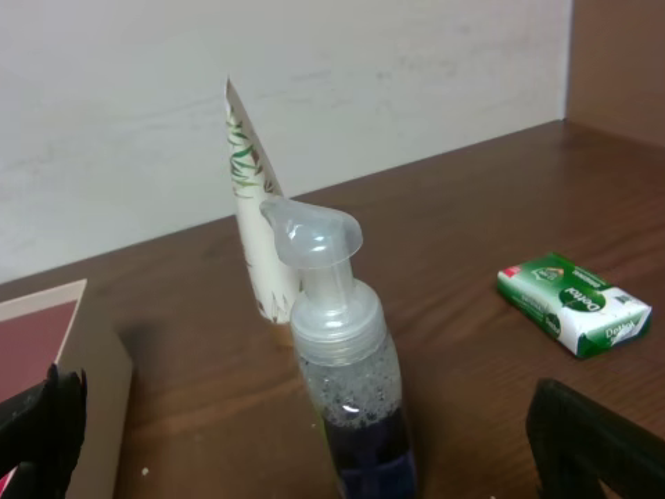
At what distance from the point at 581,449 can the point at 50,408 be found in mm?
96

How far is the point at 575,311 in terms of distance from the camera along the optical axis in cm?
30.9

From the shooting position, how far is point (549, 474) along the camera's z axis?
0.090 m

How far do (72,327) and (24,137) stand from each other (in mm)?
351

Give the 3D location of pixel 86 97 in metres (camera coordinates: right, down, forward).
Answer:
(-0.289, -0.178, 0.508)

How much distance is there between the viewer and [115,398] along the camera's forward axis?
320 millimetres

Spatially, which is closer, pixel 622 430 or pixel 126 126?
pixel 622 430

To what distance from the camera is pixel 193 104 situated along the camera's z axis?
54.8 cm

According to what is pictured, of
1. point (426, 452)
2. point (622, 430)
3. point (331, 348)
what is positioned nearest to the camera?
point (622, 430)

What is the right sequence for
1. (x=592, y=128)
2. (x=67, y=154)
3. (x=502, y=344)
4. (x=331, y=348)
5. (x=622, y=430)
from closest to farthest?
(x=622, y=430)
(x=331, y=348)
(x=502, y=344)
(x=67, y=154)
(x=592, y=128)

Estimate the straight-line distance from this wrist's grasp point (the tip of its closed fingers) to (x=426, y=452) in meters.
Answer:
0.205

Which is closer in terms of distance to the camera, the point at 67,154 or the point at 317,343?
the point at 317,343

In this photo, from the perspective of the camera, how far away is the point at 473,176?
1.939ft

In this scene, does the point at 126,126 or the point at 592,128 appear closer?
the point at 126,126

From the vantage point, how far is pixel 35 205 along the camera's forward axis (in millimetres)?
543

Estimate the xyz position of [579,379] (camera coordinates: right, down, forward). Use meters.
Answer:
(0.159, 0.083, 0.298)

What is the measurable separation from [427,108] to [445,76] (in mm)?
47

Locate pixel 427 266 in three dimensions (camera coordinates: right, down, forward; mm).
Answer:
(89, 16, 433)

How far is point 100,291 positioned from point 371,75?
0.436 metres

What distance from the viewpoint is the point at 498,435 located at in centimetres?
27.3

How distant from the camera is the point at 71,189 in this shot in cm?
54.7

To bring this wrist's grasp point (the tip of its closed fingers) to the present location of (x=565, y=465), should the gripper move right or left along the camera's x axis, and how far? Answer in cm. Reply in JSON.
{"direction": "right", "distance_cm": 4.9}

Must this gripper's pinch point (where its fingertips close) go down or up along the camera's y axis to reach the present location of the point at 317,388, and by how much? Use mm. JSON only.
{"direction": "down", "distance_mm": 24}

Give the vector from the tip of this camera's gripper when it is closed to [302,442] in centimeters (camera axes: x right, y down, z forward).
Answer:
(-1.3, 9.1, 19.6)

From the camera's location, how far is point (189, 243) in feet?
1.876

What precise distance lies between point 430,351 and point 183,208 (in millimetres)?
402

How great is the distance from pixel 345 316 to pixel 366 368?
0.023m
